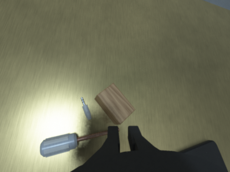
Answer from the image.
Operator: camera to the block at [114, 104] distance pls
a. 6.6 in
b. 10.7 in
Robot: a.
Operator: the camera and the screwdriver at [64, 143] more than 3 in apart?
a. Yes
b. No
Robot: a.
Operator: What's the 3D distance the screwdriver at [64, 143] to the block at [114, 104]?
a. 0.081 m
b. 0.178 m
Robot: a.
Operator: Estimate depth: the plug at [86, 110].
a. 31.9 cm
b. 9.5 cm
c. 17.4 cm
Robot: c.
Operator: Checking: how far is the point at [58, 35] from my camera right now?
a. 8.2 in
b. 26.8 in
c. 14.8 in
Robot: a.
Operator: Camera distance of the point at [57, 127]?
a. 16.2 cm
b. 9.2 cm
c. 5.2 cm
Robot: a.
